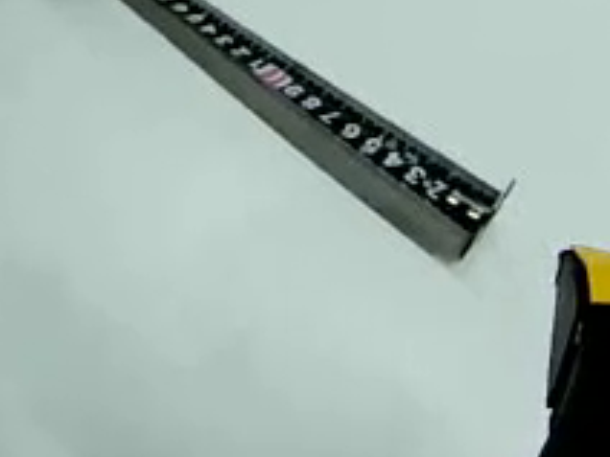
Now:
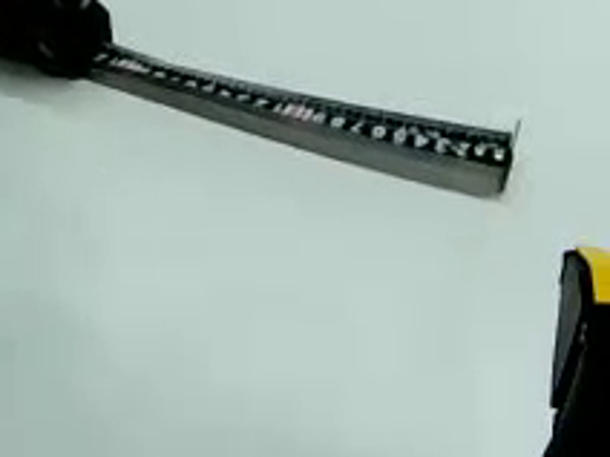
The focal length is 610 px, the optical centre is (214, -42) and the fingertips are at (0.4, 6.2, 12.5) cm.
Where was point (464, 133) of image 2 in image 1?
[446, 171]
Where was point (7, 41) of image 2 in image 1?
out of view
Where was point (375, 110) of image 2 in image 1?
[359, 105]
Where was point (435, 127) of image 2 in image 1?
[417, 151]
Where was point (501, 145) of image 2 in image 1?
[482, 202]
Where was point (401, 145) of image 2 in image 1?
[369, 156]
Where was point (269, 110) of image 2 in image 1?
[246, 63]
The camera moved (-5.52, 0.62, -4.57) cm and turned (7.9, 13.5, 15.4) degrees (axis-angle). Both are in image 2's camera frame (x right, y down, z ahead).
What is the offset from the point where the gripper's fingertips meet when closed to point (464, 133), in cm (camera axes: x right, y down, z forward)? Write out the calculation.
Match in image 1: (446, 171)
Lens distortion: significant, but it mostly cancels in the depth
Without the rotation = (446, 171) rotated by (-7.9, -13.5, -15.4) degrees = (358, 200)
Shift in x = 358 - 464 = -106 px
Pixels from centre = 358 - 214 = 144 px
Depth = (focal length · move right - pixels from centre · move ahead) / shift = (610 · (-5.52) - 144 · (-4.57)) / (-106) = (-3367.2 - (-658.08)) / (-106) = -2709.12 / (-106) = 25.6 cm
Right of the camera ≈ 11.5 cm
Down from the camera ≈ 8.1 cm
Offset = (right, down, depth) - fingertips = (11.5, 8.1, 25.6) - (0.4, 6.2, 12.5) = (11.1, 1.9, 13.1) cm
Between the fingers? no
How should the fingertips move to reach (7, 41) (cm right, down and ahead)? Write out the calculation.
Match in image 1: out of view, so can't triangulate
Depth ≈ 33.9 cm
Right of the camera ≈ -12.1 cm
Down from the camera ≈ 4.8 cm
Offset = (right, down, depth) - fingertips = (-12.1, 4.8, 33.9) - (0.4, 6.2, 12.5) = (-12.5, -1.4, 21.4) cm
Between the fingers? no
